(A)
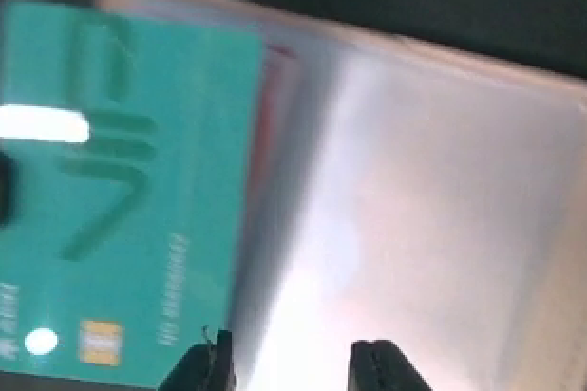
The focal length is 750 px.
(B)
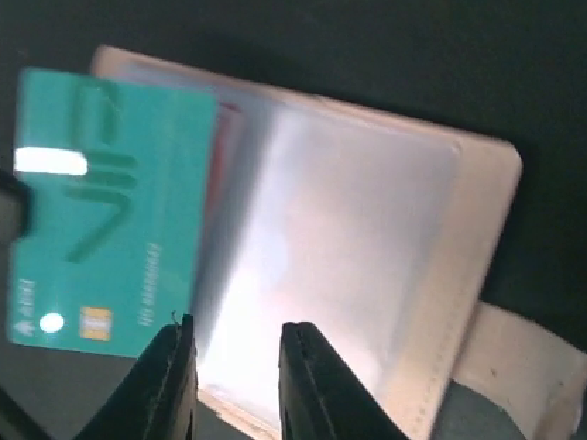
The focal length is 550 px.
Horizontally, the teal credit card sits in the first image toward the left.
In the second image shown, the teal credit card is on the left.
